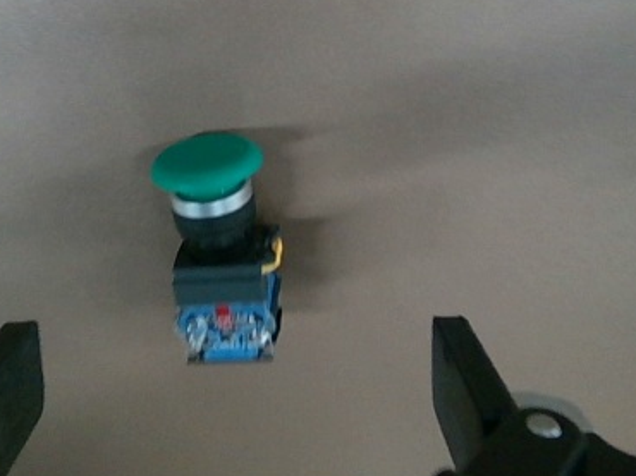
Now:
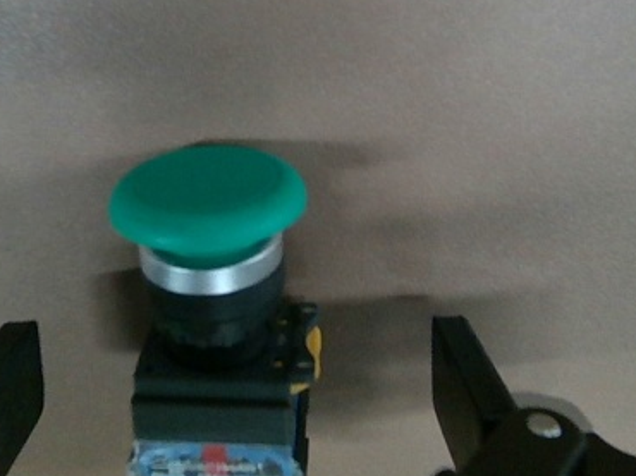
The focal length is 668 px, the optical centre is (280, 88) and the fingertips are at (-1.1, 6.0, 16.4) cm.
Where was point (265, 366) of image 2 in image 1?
[248, 257]
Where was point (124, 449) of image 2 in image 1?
[171, 312]
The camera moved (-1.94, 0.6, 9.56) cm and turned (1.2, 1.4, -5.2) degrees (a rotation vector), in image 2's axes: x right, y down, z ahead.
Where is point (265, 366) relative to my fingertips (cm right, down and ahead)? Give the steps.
Same point in image 1: (248, 257)
Lens distortion: small
With the camera's turn undone = (248, 257) rotated by (-1.2, -1.4, 5.2) degrees = (215, 268)
Parallax in y = 268 - 366 = -98 px
Pixels from centre = 268 - 88 = 180 px
Depth = (focal length × move down - pixels from centre × move ahead) / parallax = (668 × 0.6 - 180 × 9.56) / (-98) = (400.8 - 1720.8) / (-98) = -1320 / (-98) = 13.5 cm
Right of the camera = (x - centre x) × depth / focal length = (265 - 280) × 13.5 / 668 = -0.3 cm
Down from the camera = (y - centre y) × depth / focal length = (366 - 88) × 13.5 / 668 = 5.6 cm
From the fingertips = (right, down, depth) - fingertips = (-0.3, 5.6, 13.5) - (-1.1, 6.0, 16.4) = (0.8, -0.4, -2.9) cm
If I closed now, would that point be between the fingertips? maybe
